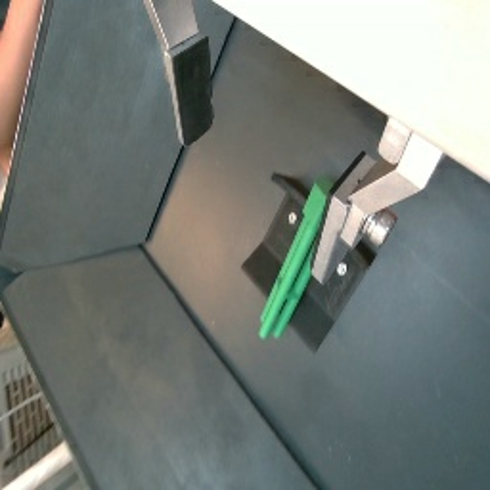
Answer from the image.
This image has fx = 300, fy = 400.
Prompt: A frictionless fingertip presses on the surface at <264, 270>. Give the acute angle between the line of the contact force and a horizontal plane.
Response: Around 38°

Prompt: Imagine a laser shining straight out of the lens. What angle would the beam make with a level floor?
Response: Around 62°

